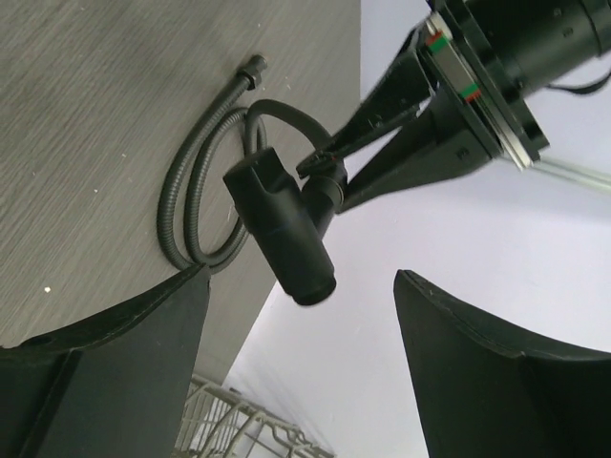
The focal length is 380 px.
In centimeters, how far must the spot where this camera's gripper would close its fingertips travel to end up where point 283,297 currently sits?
65.2

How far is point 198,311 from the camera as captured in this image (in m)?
0.132

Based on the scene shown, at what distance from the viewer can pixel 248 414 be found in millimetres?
355

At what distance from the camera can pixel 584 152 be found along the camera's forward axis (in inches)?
29.17

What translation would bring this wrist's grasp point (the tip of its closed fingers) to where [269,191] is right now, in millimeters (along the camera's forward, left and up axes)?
(-19, 10, 31)

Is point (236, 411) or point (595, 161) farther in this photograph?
point (595, 161)

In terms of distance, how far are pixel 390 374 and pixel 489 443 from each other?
2.239ft

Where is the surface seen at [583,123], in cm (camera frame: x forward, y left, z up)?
(68.7, -51.4, 19.5)

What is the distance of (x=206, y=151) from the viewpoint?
37.0 centimetres

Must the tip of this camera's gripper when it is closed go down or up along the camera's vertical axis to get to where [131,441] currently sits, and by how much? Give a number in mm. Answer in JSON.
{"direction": "down", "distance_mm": 31}

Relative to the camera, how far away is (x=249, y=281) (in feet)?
2.096

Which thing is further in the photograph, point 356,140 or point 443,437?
point 356,140

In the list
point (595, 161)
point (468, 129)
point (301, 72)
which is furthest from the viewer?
point (595, 161)

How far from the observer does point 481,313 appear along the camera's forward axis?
9.4 centimetres

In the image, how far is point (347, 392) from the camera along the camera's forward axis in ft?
2.302

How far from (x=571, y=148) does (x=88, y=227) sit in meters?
0.855

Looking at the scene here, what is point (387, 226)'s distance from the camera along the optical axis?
0.819m

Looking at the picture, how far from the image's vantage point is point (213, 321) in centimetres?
56.3

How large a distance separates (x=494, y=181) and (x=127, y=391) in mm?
885

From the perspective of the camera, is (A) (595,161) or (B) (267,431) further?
(A) (595,161)

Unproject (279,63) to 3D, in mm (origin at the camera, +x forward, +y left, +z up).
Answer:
(448, 33, 199)

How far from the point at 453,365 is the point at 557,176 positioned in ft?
2.938

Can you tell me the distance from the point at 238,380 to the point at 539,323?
0.591m

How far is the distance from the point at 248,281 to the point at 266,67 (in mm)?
360

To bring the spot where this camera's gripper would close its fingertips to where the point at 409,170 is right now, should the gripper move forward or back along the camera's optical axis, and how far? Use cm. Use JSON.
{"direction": "forward", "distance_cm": 2.7}

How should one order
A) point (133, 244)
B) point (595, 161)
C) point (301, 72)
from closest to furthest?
point (133, 244), point (301, 72), point (595, 161)

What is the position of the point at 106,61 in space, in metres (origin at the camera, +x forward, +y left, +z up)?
(0.244, 0.132, 0.110)
